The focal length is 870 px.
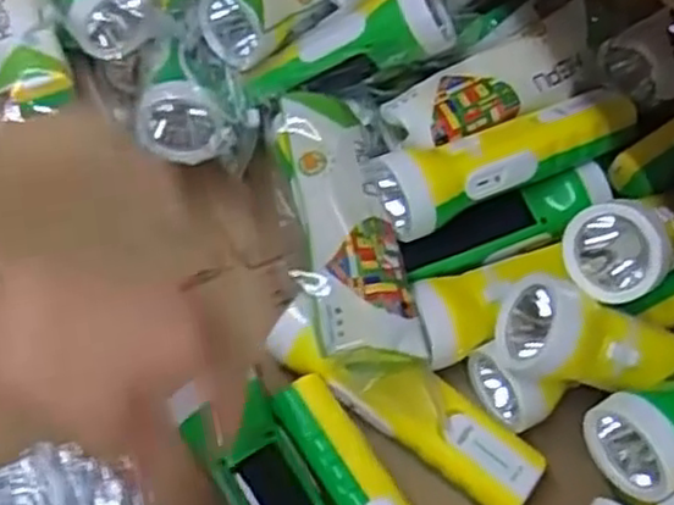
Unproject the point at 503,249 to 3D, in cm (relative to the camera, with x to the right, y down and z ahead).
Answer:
(10.3, -0.2, 53.3)

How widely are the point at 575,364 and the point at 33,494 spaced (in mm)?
299

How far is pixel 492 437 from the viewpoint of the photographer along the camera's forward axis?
47.4 cm

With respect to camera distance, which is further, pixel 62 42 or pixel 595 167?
pixel 62 42

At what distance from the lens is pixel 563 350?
43.9cm

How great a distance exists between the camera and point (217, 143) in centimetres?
52.7

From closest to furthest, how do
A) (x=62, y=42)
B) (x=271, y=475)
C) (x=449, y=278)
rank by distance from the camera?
1. (x=271, y=475)
2. (x=449, y=278)
3. (x=62, y=42)

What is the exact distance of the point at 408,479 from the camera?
492 millimetres

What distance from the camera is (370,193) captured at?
496mm

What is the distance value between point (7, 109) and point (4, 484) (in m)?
0.256

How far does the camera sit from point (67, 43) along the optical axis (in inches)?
23.38

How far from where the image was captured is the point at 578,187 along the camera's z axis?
532mm

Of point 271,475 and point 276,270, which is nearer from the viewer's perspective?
point 271,475

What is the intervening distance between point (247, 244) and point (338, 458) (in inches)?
6.28

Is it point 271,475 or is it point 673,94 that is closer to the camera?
point 271,475

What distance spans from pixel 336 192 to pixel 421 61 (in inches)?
4.43

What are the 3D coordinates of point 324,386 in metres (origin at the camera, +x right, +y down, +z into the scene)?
(-0.007, 0.074, 0.481)

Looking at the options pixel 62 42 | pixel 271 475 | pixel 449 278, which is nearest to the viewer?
pixel 271 475

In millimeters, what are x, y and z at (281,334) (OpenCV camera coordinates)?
(-31, 46, 486)

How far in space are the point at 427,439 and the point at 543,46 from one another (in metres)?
0.254

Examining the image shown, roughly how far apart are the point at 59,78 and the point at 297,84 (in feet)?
0.563

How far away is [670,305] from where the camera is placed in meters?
0.503

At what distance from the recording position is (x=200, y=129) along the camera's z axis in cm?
53.4
